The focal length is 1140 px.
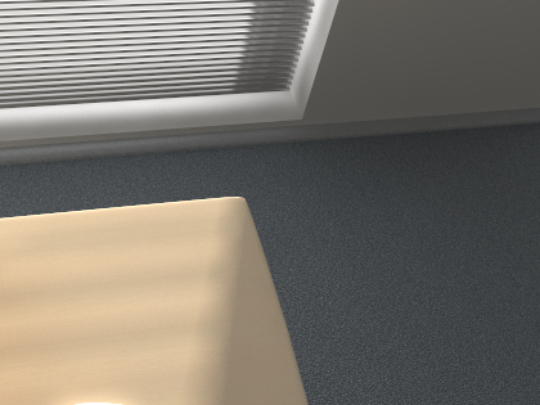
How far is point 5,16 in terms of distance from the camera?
2465mm

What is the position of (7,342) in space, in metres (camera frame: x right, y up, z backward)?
(-0.35, -0.19, -1.53)

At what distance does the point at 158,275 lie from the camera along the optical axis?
5.43 feet

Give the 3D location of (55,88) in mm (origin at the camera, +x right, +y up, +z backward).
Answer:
(-507, 271, -2685)

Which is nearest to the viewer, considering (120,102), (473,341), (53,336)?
(53,336)

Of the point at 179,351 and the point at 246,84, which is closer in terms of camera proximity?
the point at 179,351

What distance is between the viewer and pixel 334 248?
107 inches

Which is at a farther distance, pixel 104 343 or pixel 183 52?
pixel 183 52

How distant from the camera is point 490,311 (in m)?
2.70

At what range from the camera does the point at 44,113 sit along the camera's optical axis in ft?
9.04

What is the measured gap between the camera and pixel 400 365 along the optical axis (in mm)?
2544

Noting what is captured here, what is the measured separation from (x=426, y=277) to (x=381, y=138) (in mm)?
454

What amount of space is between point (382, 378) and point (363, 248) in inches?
14.2

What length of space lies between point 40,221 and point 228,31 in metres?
1.14

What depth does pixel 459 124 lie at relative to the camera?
10.1 ft

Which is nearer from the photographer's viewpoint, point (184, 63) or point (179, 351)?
point (179, 351)

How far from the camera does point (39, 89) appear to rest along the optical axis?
2.67 m

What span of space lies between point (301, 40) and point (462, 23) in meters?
0.40

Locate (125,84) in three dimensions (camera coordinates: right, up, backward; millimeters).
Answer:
(-349, 286, -2740)

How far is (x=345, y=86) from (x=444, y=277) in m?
0.54

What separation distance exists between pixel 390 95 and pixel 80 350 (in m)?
1.59

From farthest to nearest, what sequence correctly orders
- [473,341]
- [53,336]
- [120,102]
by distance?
[120,102], [473,341], [53,336]

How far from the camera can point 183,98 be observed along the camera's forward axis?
9.47 feet
